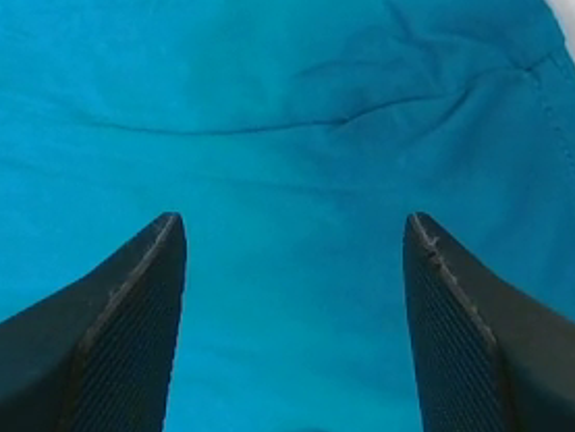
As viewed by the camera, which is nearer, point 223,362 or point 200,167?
point 200,167

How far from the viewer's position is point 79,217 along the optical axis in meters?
0.238

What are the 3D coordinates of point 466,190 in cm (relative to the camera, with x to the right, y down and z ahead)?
(4.1, -0.6, 18.9)

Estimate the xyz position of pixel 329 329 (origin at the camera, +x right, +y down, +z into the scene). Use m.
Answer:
(0.011, 0.029, 0.219)

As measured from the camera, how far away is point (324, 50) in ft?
0.622

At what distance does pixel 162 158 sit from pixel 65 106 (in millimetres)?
32

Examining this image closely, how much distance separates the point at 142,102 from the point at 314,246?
59mm

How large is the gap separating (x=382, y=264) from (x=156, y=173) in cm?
6.6

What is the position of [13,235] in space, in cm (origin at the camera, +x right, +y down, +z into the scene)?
(-8.3, 0.6, 25.0)

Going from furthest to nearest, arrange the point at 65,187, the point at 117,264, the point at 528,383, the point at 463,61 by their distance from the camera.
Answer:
the point at 65,187 → the point at 463,61 → the point at 117,264 → the point at 528,383

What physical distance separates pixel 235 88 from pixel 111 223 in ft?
0.195

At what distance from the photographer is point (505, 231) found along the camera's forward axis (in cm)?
18.9

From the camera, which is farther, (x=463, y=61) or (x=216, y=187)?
(x=216, y=187)

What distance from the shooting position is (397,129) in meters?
0.190

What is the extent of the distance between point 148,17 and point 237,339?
0.300 ft

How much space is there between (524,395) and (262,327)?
6.16 inches

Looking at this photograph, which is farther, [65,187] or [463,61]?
[65,187]

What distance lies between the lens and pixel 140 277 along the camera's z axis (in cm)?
11.2

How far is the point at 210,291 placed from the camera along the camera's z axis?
0.229 m

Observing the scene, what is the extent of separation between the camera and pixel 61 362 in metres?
0.084

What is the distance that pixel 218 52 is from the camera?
20.0cm

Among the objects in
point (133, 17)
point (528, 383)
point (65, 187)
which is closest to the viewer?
point (528, 383)

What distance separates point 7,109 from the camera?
0.233 m
